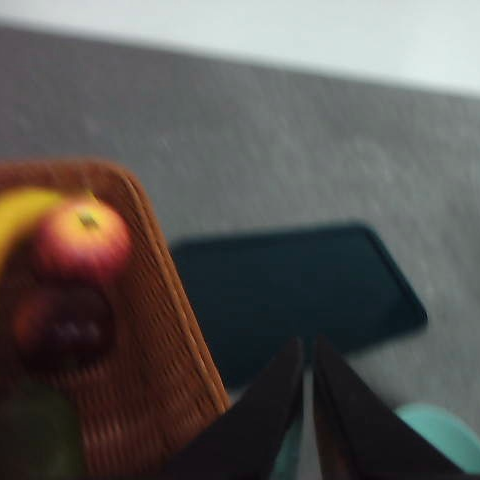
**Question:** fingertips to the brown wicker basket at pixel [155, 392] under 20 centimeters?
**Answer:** nope

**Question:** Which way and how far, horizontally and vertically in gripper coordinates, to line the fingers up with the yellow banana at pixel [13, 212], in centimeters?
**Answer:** left 22.4 centimeters, down 3.0 centimeters

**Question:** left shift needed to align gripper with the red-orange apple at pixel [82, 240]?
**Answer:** yep

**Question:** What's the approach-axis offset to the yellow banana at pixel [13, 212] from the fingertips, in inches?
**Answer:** 8.9 inches

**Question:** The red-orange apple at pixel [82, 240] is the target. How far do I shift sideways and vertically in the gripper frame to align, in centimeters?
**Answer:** left 16.5 centimeters, down 4.5 centimeters

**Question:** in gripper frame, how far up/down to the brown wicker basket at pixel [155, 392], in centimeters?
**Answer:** down 15.5 centimeters

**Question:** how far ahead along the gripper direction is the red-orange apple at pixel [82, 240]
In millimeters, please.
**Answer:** 205 millimeters

